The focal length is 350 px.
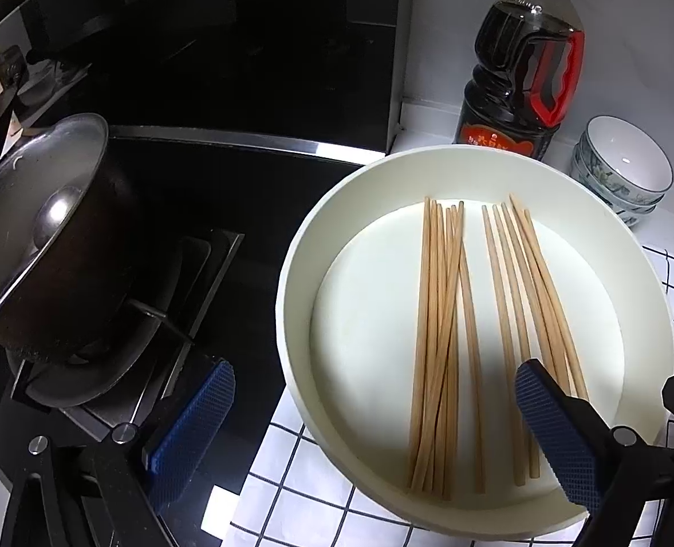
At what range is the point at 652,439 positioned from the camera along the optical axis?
135 mm

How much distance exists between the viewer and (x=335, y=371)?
23.2 centimetres

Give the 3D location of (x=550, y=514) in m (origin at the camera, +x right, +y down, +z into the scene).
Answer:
(0.115, 0.139, 0.137)

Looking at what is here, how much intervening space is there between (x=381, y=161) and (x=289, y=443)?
21.4 cm

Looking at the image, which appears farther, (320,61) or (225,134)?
(225,134)

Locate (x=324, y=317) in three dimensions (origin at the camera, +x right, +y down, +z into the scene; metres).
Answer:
(-0.009, 0.032, 0.253)

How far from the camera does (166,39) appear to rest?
1.013ft

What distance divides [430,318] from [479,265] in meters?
0.066

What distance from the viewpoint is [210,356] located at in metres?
0.267

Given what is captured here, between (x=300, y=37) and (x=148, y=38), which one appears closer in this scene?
(x=300, y=37)

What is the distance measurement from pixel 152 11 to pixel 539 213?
1.563ft

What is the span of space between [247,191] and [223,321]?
0.492ft

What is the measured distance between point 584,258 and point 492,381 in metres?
0.157

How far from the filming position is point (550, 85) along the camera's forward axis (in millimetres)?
227

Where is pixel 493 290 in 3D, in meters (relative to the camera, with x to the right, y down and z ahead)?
(0.122, 0.014, 0.257)

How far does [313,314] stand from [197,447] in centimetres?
17.7

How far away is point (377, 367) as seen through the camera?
232 millimetres

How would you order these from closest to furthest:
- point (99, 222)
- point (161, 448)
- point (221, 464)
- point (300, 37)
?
point (161, 448) < point (99, 222) < point (221, 464) < point (300, 37)

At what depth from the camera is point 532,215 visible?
29.1 centimetres

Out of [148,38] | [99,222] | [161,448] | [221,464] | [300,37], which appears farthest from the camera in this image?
[148,38]

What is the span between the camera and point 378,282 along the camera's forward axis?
0.874 feet

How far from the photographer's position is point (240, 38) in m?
0.292

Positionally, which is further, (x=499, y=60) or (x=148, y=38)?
(x=148, y=38)
